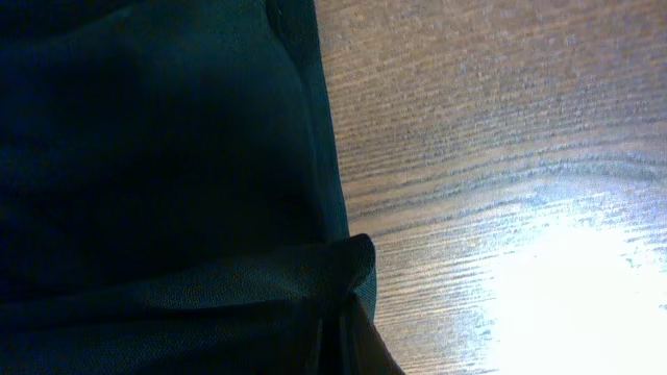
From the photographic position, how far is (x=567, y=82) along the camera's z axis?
0.133 meters

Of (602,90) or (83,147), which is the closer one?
(602,90)

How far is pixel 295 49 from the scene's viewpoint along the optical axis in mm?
138

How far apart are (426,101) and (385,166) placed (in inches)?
1.26

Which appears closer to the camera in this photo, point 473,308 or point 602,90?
point 602,90

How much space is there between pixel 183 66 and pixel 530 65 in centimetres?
14.3

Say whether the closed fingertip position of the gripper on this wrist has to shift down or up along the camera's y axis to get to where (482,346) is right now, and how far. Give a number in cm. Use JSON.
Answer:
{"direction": "down", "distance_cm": 3.8}

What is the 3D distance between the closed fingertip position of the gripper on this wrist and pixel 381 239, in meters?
0.063

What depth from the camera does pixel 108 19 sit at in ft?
0.475

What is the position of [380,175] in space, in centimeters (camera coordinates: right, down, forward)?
(2.2, -0.5, 14.8)

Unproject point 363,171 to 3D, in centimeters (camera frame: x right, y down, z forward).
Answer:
(1.4, -0.7, 14.9)

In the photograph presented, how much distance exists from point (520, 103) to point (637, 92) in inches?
1.67

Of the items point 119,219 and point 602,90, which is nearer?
point 602,90

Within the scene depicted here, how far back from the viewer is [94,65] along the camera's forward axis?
0.149 meters

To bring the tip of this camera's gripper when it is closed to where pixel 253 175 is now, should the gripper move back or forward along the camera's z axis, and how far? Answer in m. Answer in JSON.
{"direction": "forward", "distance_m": 0.052}

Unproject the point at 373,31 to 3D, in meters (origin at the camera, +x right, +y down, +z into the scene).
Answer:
(0.018, -0.064, 0.139)

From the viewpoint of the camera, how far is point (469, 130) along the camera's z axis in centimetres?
14.0

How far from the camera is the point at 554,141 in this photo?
0.136m

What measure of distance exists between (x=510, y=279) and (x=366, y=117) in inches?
3.74

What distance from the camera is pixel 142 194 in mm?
155

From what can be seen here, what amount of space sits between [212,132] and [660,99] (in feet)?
0.591

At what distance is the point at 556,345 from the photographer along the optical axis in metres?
0.149

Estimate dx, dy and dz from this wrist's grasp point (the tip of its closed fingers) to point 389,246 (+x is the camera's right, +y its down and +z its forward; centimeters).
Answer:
(2.7, -0.8, 5.8)

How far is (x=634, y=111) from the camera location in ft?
0.430
